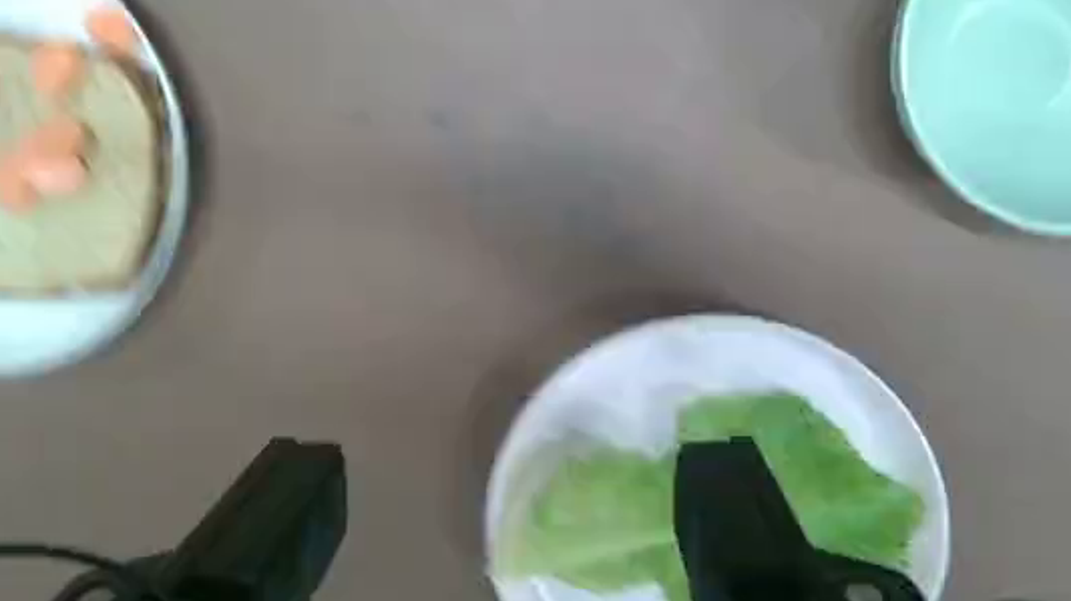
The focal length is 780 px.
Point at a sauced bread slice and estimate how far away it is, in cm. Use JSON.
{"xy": [83, 238], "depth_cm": 31.8}
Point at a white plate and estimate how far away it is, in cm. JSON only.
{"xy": [623, 388], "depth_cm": 32.3}
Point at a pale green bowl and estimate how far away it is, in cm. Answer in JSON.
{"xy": [1047, 41], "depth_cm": 29.4}
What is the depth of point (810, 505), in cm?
31.6
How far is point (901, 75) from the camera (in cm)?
26.6
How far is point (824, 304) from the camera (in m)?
0.321
